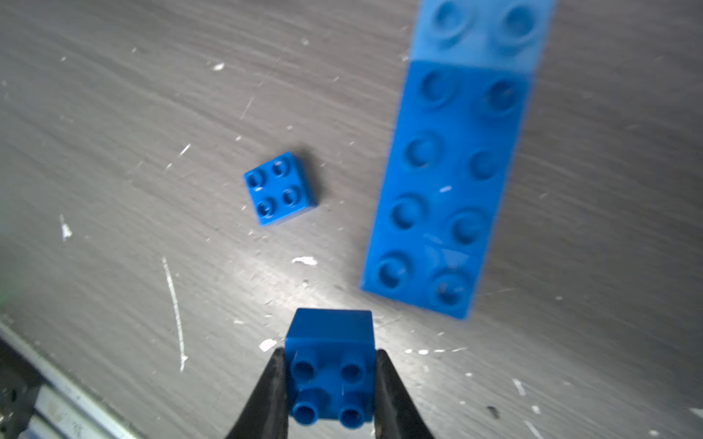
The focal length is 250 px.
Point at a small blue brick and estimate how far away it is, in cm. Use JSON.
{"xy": [330, 349], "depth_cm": 8.2}
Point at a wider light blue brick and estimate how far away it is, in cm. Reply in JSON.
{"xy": [487, 34], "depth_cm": 6.2}
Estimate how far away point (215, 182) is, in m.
0.17
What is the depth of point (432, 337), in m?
0.14
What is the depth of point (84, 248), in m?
0.19
